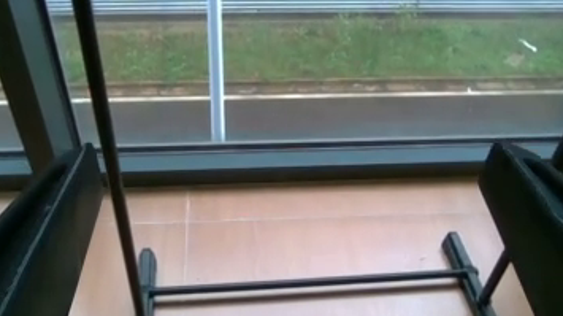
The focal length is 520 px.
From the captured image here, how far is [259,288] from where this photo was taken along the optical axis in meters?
0.890

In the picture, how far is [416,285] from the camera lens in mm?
931

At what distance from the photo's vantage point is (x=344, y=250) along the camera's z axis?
982 mm

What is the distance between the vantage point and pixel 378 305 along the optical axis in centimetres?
88.7

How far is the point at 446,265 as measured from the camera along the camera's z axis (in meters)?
0.980

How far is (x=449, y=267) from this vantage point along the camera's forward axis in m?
0.977

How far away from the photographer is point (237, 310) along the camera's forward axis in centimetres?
85.6

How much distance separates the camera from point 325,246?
981 mm
